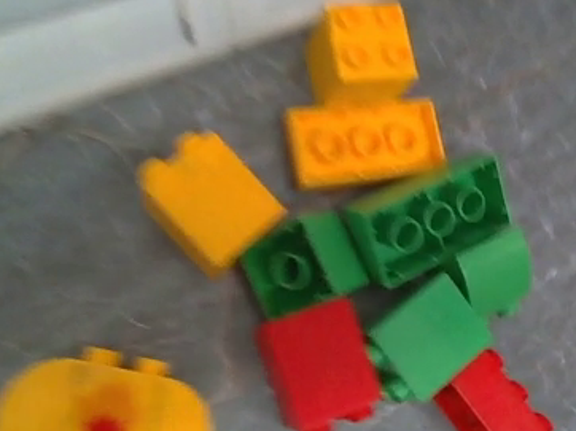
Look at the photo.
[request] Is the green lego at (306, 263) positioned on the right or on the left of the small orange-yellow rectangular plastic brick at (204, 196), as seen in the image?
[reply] Right.
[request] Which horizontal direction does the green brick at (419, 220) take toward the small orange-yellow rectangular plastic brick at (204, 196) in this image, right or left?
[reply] Left.
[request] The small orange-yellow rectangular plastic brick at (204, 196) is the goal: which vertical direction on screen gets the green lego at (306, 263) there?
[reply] Up.
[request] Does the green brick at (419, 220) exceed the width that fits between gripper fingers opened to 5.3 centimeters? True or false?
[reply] False.
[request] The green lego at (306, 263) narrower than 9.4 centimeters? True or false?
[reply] True.
